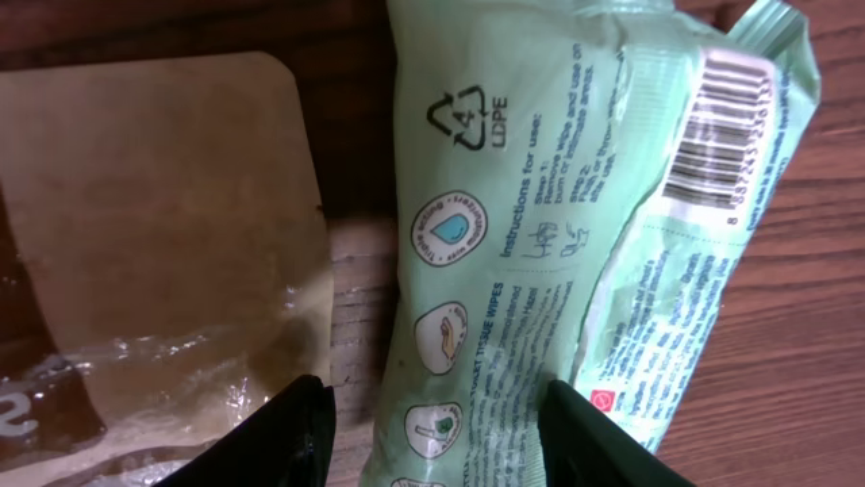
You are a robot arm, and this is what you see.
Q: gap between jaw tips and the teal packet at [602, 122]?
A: roughly 65 millimetres
